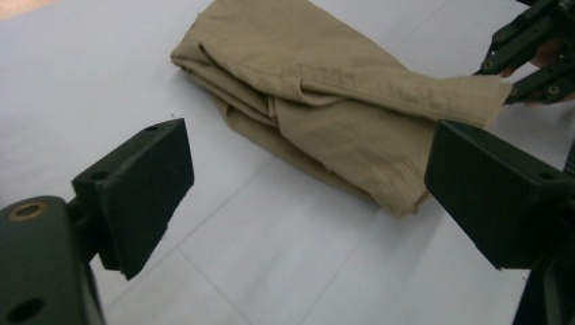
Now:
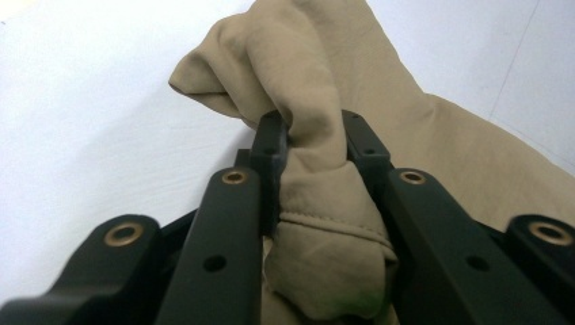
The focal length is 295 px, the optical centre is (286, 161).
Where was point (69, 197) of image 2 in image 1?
[136, 50]
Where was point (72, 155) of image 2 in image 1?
[141, 35]
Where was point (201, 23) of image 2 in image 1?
out of view
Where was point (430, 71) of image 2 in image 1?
[359, 25]
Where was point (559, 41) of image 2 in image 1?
[457, 21]
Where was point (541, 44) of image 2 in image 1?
[443, 21]
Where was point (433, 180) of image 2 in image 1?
on the gripper
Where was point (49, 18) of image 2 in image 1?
out of view
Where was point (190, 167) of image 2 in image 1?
hidden
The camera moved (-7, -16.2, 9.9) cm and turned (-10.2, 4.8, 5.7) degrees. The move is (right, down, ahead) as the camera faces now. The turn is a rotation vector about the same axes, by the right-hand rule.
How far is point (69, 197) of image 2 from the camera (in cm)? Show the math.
In image 1: (136, 50)
Lens distortion: small
Corrected for the turn = (136, 50) rotated by (10.2, -4.8, -5.7) degrees = (73, -3)
Disparity in y = -3 - 197 = -200 px
Pixels from centre = -3 - 161 = -164 px
Depth = (focal length · move down - pixels from centre · move ahead) / disparity = (295 · (-16.2) - (-164) · 9.9) / (-200) = (-4779 - (-1623.6)) / (-200) = -3155.4 / (-200) = 15.8 cm
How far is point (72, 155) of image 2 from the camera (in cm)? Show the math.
In image 1: (141, 35)
Lens distortion: small
Corrected for the turn = (141, 35) rotated by (10.2, -4.8, -5.7) degrees = (76, -22)
Disparity in y = -22 - 155 = -177 px
Pixels from centre = -22 - 161 = -183 px
Depth = (focal length · move down - pixels from centre · move ahead) / disparity = (295 · (-16.2) - (-183) · 9.9) / (-177) = (-4779 - (-1811.7)) / (-177) = -2967.3 / (-177) = 16.8 cm
